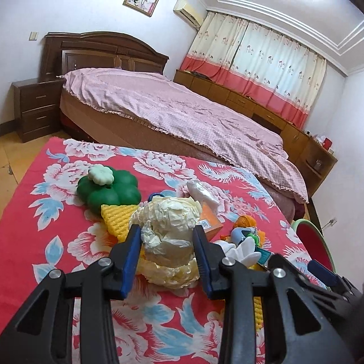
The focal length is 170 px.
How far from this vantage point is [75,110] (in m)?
1.03

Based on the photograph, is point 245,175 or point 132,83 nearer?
point 245,175

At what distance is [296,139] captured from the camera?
7.586 feet

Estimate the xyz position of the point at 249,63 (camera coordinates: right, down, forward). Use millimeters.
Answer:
(1328, -2224, 2524)

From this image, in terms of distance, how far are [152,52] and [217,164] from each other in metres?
2.52

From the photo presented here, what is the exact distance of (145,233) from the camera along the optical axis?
11.1cm

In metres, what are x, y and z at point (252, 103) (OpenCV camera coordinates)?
(1.260, -1.370, 2.606)

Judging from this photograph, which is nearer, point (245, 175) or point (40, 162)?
point (40, 162)

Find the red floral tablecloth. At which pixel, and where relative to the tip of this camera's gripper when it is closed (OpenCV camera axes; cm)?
[40, 240], offset (-15.6, 3.2, 1.3)

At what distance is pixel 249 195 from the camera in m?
0.40

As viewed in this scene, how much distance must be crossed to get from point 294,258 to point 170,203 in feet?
1.03

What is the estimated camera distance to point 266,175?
73.3 centimetres

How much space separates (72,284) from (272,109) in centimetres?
345.8

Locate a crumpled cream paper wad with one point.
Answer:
(168, 224)

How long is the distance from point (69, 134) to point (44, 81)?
551mm

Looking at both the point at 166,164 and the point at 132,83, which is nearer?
the point at 166,164

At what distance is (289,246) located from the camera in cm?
29.4

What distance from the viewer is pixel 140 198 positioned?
0.787 ft

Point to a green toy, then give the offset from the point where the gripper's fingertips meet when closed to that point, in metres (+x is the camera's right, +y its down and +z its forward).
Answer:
[109, 190], offset (-0.085, -0.026, 0.084)

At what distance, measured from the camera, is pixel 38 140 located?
1.06 metres
